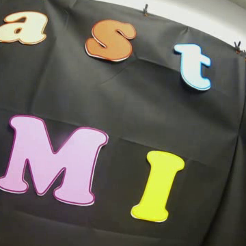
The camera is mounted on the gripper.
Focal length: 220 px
I'd like the distance from the camera to the point at (136,108). (in cm)
87.0 centimetres.
Looking at this photo, what's the depth of the point at (240,193), in cm?
86.7 centimetres.
Who is nearer to the camera, the point at (223,60) or the point at (121,164)?
The point at (121,164).
